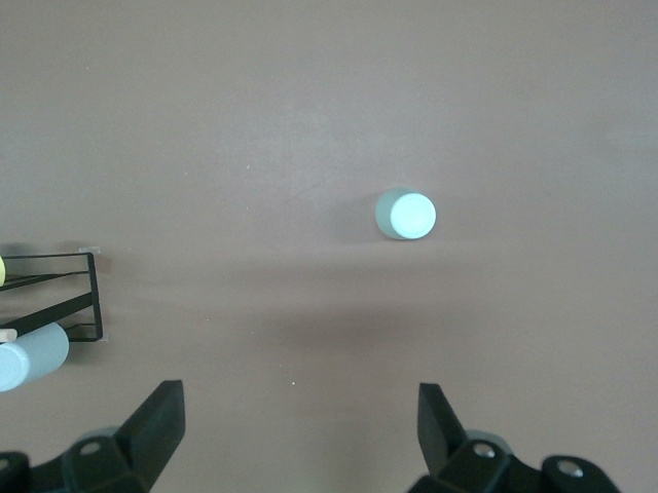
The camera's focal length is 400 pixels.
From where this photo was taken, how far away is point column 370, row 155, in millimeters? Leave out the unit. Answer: 564
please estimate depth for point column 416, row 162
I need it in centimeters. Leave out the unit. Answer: 56.6
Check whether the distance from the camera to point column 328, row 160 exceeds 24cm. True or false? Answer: True
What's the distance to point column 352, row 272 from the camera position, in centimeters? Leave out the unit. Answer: 58.5
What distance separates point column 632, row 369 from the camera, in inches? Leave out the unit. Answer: 24.0
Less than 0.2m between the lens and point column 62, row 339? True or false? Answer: False
